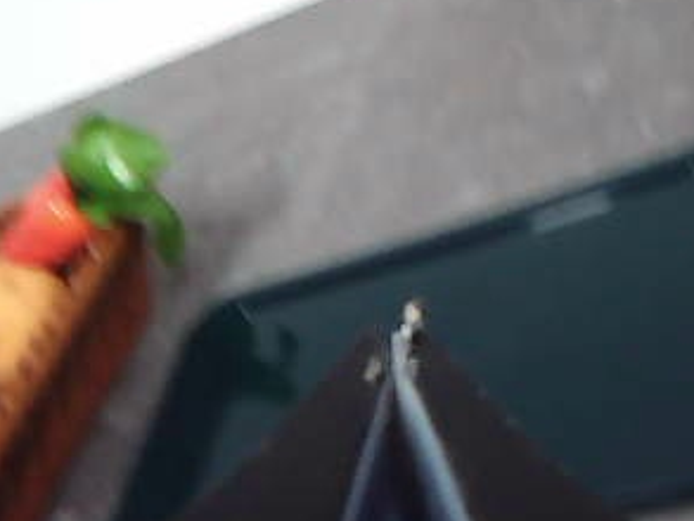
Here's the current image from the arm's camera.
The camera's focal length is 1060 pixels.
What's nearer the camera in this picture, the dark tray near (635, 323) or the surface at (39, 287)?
the dark tray near (635, 323)
